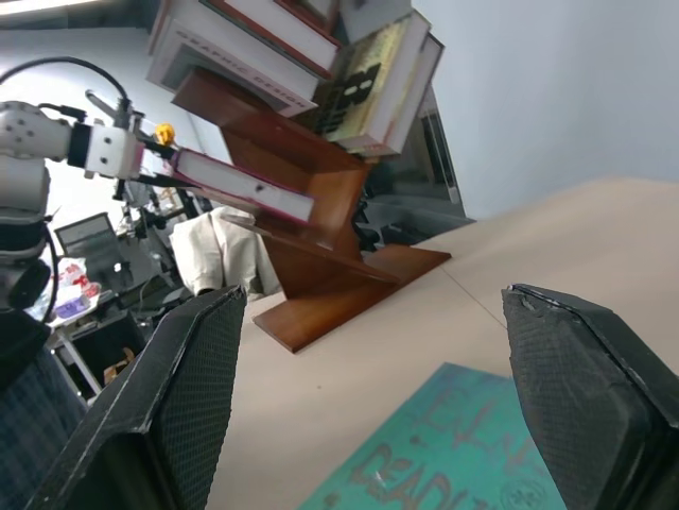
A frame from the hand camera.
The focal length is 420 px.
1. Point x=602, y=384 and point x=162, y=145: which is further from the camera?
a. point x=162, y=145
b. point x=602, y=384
a. point x=162, y=145
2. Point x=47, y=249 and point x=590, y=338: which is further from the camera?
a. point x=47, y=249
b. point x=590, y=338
a. point x=47, y=249
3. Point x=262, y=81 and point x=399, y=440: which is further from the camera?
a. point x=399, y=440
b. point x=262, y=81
b. point x=262, y=81
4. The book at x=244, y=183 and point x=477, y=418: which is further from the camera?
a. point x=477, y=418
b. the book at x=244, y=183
b. the book at x=244, y=183
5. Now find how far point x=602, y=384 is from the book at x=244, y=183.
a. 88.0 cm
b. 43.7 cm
b. 43.7 cm
